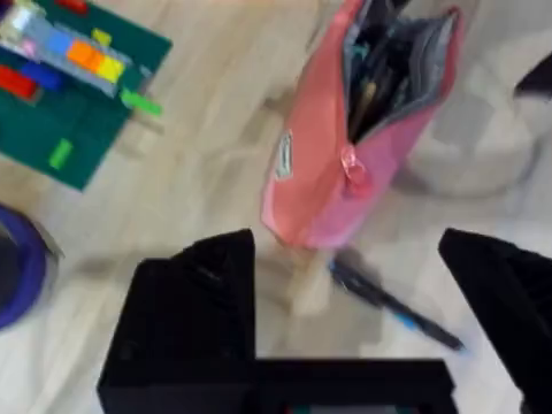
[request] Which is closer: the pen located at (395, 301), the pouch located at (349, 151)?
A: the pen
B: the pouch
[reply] B
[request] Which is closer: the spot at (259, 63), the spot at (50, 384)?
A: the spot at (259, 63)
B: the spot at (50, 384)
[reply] B
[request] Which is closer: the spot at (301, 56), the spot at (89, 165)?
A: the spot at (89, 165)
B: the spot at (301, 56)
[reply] A
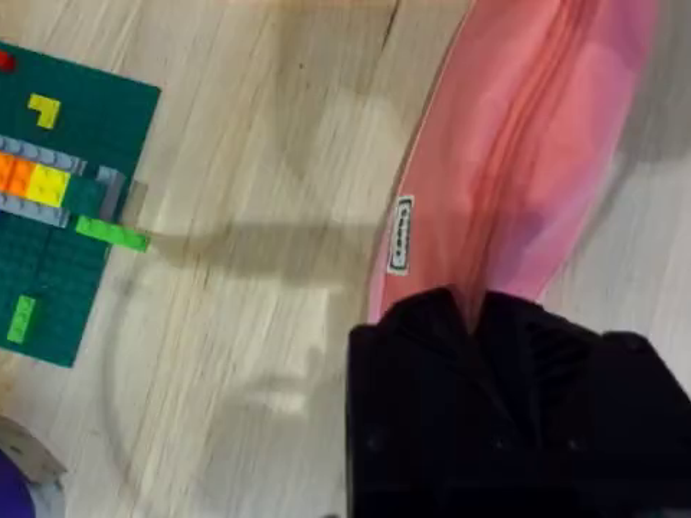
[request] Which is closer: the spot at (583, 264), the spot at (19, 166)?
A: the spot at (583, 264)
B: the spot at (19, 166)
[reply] B
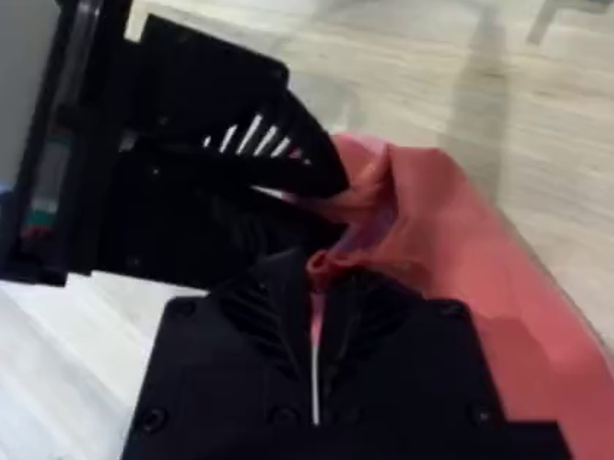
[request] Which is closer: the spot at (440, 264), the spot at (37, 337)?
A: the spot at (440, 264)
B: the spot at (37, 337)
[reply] A
